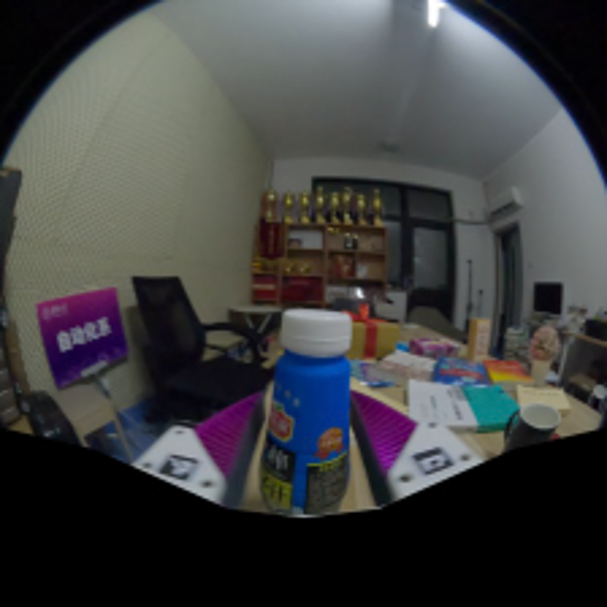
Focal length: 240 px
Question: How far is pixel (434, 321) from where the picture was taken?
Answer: 2.71m.

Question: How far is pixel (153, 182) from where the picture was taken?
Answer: 1.20m.

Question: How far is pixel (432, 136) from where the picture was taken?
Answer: 2.23m.

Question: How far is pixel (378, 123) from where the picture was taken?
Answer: 2.24m.

